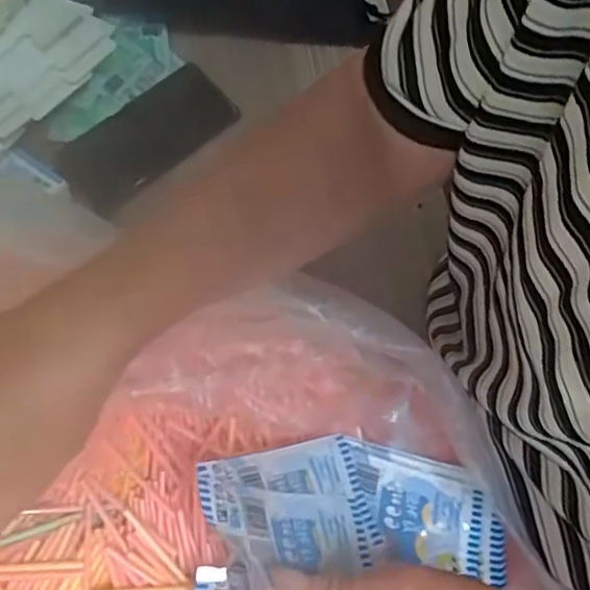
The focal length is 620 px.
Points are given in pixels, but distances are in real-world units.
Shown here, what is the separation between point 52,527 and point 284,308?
0.570 ft

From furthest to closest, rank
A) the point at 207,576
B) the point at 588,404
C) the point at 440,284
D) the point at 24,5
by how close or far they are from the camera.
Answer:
the point at 24,5 → the point at 440,284 → the point at 207,576 → the point at 588,404

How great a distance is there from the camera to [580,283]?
0.250 meters

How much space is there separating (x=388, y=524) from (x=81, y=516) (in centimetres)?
16.9

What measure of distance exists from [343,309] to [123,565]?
0.187 meters

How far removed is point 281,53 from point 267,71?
0.085ft

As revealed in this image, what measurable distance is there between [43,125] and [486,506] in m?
0.473

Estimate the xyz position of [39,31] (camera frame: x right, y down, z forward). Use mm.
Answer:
(-228, -234, 550)

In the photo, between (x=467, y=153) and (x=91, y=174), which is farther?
(x=91, y=174)

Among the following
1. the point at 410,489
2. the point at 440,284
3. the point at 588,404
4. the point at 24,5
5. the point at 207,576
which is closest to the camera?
the point at 588,404

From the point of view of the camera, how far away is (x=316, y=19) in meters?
0.723

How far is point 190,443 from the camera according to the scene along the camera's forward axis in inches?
14.02

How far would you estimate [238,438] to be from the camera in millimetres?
366

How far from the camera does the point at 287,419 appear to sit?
1.243 ft

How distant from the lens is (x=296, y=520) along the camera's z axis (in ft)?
1.050

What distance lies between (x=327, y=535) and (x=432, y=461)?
8.7 centimetres

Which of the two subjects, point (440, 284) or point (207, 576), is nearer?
point (207, 576)

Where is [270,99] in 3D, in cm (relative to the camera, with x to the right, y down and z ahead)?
(-2.4, -19.0, 60.0)

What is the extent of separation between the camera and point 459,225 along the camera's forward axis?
380mm

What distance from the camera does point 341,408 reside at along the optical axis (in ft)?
1.266

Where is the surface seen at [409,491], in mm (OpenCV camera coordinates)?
(67, 116, 364)

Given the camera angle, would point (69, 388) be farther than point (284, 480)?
No

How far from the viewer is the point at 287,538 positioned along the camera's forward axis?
0.310 metres
